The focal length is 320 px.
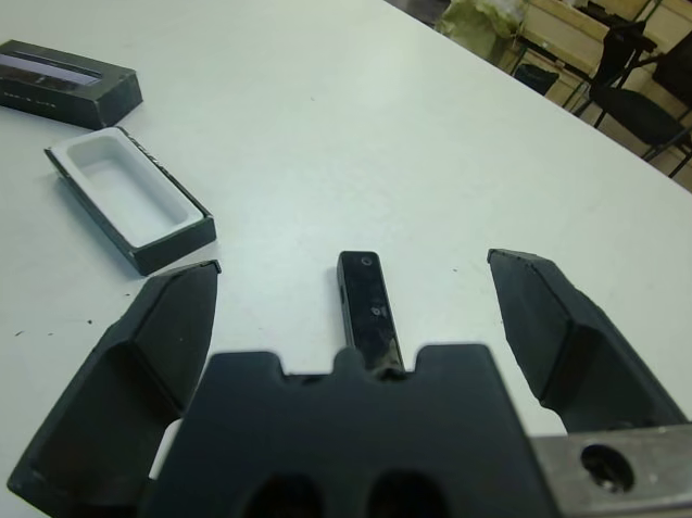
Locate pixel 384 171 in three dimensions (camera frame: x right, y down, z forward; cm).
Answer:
(3.6, -8.2, 30.4)

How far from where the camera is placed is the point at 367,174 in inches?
11.61

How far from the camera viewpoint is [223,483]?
0.139 feet

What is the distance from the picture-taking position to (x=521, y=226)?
29.8 centimetres

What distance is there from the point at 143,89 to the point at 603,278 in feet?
1.457

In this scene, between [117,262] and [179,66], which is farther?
[179,66]

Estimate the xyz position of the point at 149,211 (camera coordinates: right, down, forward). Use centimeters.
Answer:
(-12.8, -3.1, 21.7)

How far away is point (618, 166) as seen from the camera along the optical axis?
0.432 m

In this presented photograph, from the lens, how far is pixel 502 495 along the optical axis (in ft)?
0.128

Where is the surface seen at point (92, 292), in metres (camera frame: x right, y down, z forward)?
(-0.139, 0.019, 0.179)

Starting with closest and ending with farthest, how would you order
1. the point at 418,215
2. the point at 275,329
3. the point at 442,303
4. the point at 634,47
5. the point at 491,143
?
1. the point at 275,329
2. the point at 442,303
3. the point at 418,215
4. the point at 491,143
5. the point at 634,47

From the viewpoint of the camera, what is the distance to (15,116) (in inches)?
9.81

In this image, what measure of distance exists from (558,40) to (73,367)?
276.6 centimetres

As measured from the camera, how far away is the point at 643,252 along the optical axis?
31.7 centimetres

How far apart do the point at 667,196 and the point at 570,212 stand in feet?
0.707

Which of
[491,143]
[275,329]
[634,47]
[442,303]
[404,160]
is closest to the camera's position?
[275,329]

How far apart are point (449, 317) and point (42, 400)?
223 mm

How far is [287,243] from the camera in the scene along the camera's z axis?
227mm

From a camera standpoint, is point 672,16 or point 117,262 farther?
point 672,16

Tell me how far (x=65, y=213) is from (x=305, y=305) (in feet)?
0.529

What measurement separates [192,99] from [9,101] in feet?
0.443

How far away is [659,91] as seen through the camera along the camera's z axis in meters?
1.770

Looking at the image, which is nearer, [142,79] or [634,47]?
[142,79]
